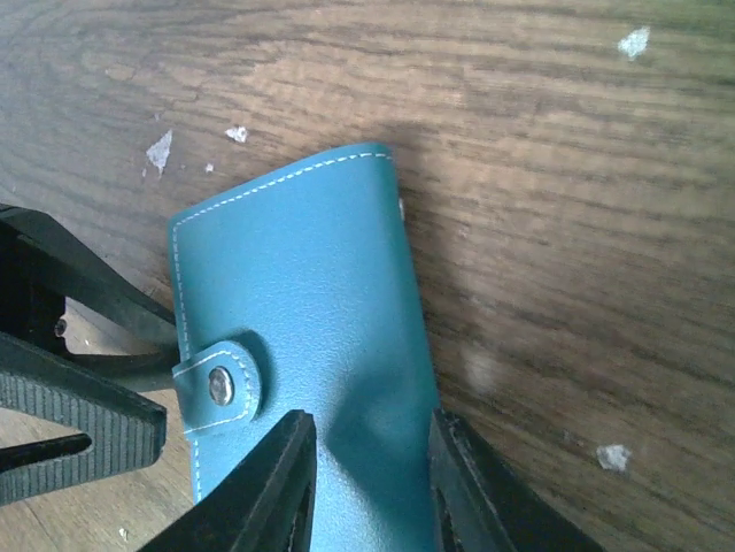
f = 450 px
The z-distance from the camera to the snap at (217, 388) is 11.2 centimetres.
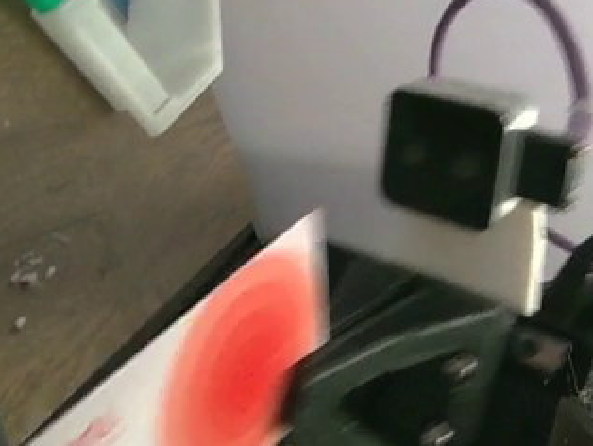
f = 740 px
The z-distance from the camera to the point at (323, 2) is 73.7 centimetres.
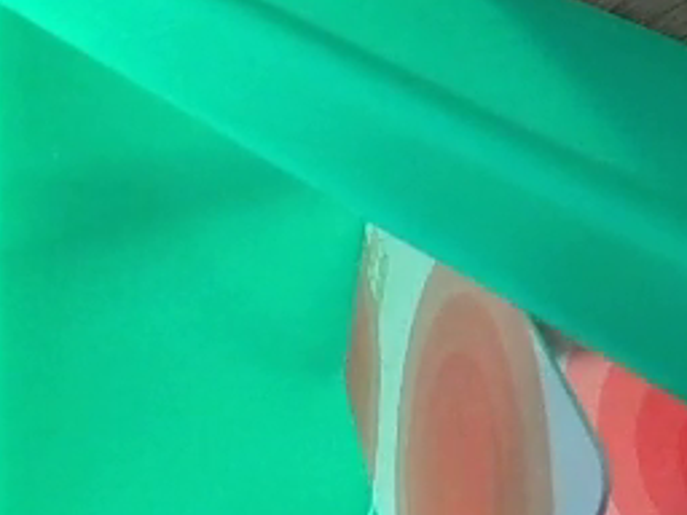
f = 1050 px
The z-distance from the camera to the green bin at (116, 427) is 14.3 centimetres.
